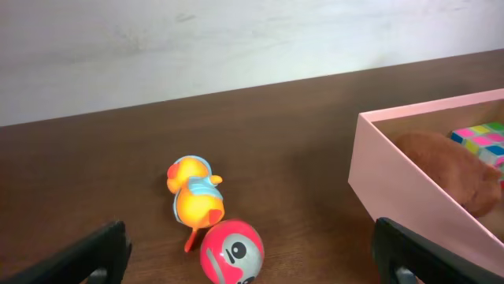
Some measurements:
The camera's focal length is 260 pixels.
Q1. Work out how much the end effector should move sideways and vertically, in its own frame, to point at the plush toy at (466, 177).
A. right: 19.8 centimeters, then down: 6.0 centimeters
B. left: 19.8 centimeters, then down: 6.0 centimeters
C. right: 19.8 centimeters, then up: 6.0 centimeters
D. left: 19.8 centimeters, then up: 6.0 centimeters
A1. A. right: 19.8 centimeters, then down: 6.0 centimeters

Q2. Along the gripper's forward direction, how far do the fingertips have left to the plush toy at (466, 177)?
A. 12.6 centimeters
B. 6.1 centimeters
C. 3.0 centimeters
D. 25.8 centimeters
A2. A. 12.6 centimeters

